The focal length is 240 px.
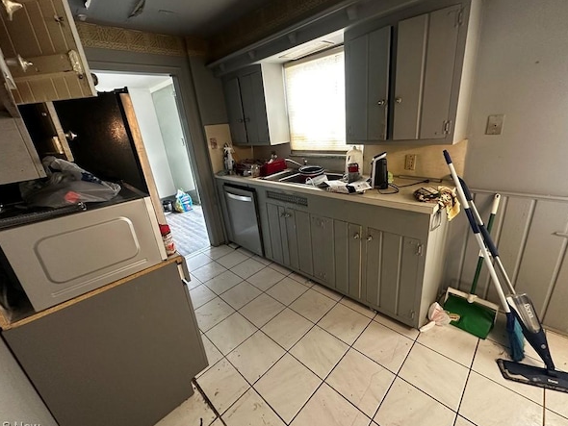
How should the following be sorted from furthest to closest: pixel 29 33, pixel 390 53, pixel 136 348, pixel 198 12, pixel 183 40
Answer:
1. pixel 183 40
2. pixel 198 12
3. pixel 390 53
4. pixel 136 348
5. pixel 29 33

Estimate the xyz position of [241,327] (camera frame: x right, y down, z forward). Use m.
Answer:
(-0.34, 0.91, 1.95)

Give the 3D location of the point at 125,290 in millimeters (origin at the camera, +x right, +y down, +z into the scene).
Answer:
(-715, 352, 1120)

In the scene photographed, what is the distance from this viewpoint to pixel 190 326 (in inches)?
54.6

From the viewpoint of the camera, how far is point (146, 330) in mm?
1233

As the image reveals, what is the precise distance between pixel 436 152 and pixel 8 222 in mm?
2282

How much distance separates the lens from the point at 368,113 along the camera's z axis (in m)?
1.72

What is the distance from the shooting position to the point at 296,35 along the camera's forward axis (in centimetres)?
189

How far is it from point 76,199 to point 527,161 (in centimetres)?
237

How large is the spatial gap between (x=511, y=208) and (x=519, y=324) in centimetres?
72

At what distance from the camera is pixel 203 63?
107 inches

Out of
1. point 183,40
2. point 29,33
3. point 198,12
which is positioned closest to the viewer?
point 29,33

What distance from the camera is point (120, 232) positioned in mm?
1020

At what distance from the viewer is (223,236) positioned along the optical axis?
10.9ft

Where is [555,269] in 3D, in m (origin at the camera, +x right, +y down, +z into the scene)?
(1.72, 0.36, 1.51)

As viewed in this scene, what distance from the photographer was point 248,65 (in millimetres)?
2446

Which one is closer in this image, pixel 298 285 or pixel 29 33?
pixel 29 33

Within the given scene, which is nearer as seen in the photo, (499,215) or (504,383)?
(504,383)

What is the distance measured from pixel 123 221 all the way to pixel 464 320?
2.21 metres

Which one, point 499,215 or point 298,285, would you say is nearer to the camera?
point 499,215

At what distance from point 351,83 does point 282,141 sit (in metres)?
1.12

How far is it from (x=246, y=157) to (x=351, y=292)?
7.07ft

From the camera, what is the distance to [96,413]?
1154 mm
